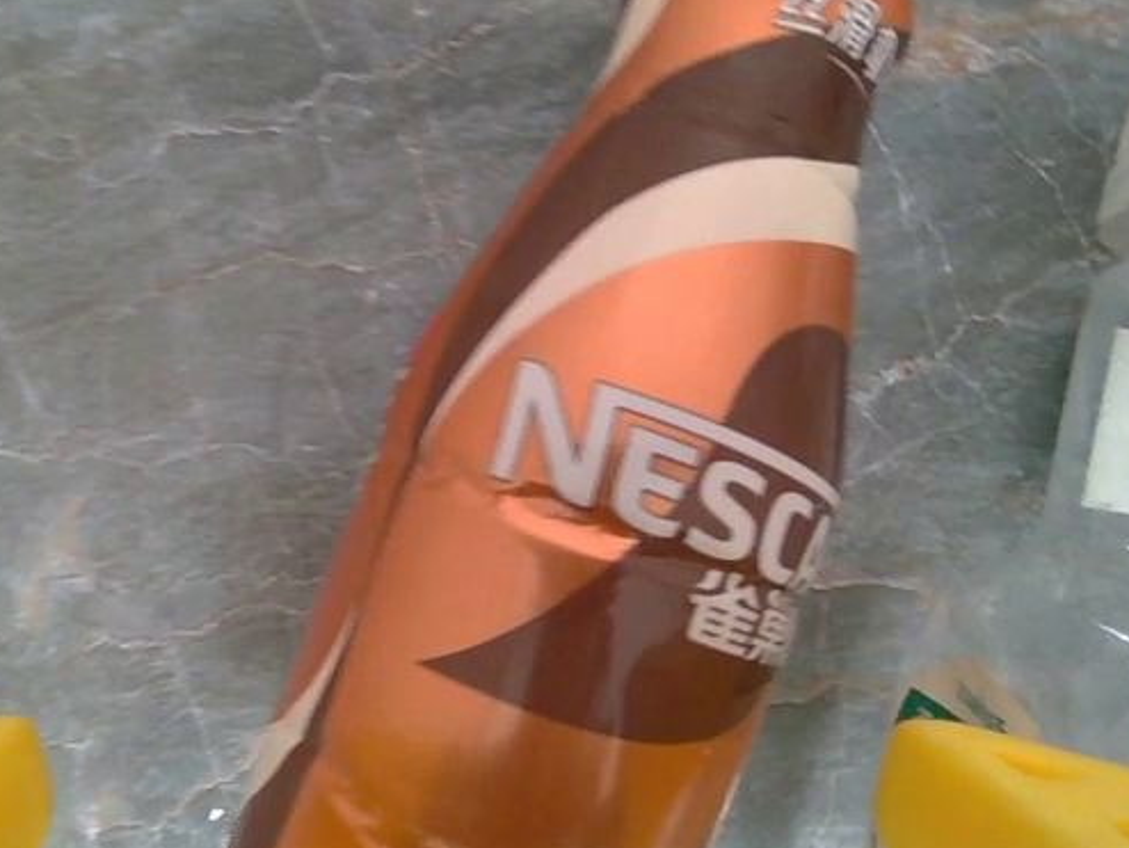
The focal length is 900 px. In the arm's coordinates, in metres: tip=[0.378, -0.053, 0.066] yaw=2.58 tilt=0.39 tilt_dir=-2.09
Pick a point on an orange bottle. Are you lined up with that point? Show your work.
Orange bottle: pixel (522, 705)
Going straight down, the gripper lands at: (459, 760)
Gap right in the picture: about 0.005 m
Gap up in the picture: about 0.008 m
Picture right, in the arm's axes = (cos(yaw), sin(yaw)) = (cos(2.58), sin(2.58)) = (-0.846, 0.533)
Picture up, in the arm's axes = (-sin(yaw), cos(yaw)) = (-0.533, -0.846)
Move = gap right * picture right + gap up * picture up = 0.005 * (-0.846, 0.533) + 0.008 * (-0.533, -0.846) = (-0.008, -0.004) m
Target = tip + move = (0.378, -0.053) + (-0.008, -0.004) = (0.370, -0.057) m
Length of the move = sqrt((-0.008)^2 + (-0.004)^2) = 0.009 m
Lined up (within 0.02 m)? 0.009 < 0.02, so yes
